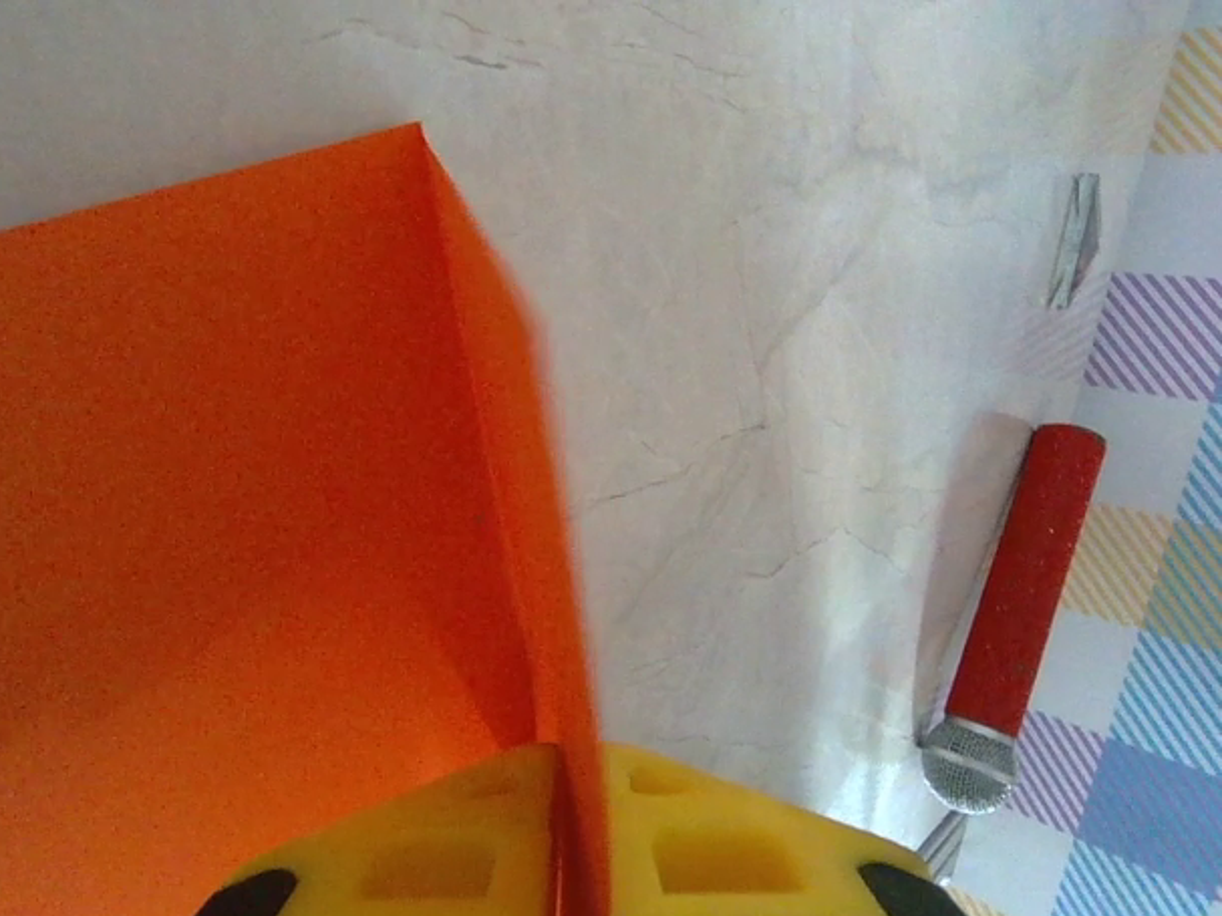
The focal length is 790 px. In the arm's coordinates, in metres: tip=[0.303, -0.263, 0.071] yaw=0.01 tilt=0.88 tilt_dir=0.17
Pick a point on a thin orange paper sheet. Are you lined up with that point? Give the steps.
Thin orange paper sheet: pixel (252, 588)
Where the gripper would land if it went straight down: (338, 655)
Offset right in the picture ≈ -0.012 m
Offset up in the picture ≈ 0.016 m
Picture right, in the arm's axes = (cos(yaw), sin(yaw)) = (cos(0.01), sin(0.01)) = (1.000, 0.010)
Picture up, in the arm's axes = (-sin(yaw), cos(yaw)) = (-0.010, 1.000)
Move = offset right × picture right + offset up × picture up = -0.012 × (1.000, 0.010) + 0.016 × (-0.010, 1.000) = (-0.012, 0.016) m
New position = tip + move = (0.303, -0.263) + (-0.012, 0.016) = (0.291, -0.247) m
Distance to move = √((-0.012)² + 0.016²) = 0.02000 m
Lined up (within 0.02 m)? 0.02000 ≥ 0.02, so no
